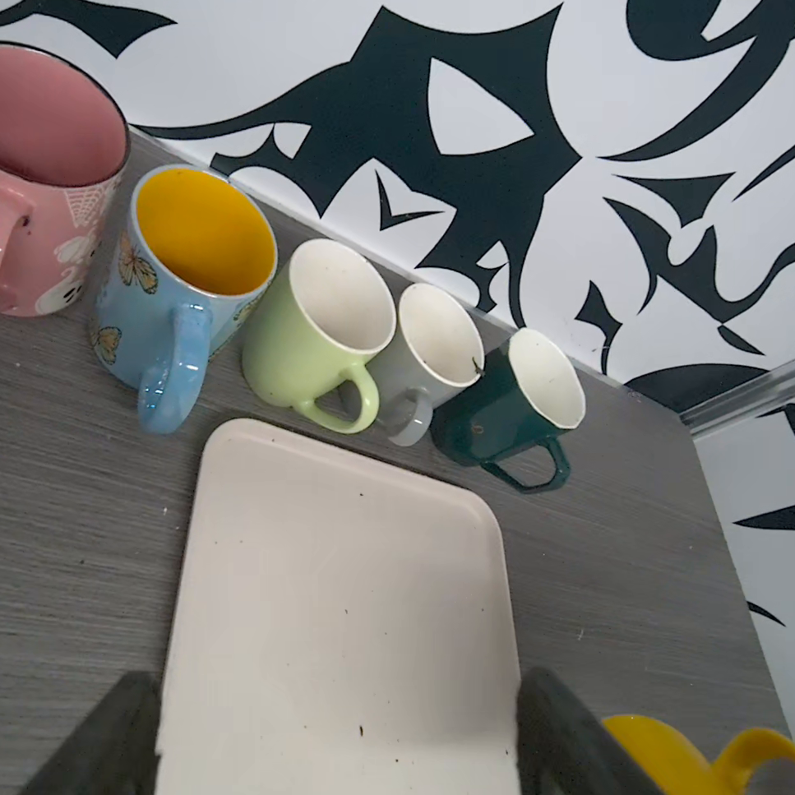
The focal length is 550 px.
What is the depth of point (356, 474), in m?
0.433
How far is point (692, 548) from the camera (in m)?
0.659
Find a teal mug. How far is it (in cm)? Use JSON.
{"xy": [523, 404], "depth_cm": 41.3}
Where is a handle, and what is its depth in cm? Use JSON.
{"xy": [173, 381], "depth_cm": 28.0}
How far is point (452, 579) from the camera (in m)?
0.441
